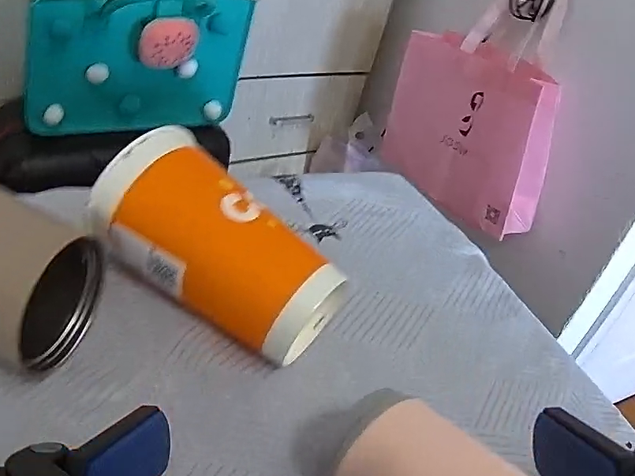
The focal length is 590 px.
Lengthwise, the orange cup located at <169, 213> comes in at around 14.7 cm.
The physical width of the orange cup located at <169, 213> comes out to 6.8 cm.
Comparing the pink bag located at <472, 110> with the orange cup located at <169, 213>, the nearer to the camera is the orange cup.
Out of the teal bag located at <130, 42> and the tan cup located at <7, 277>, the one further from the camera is the teal bag.
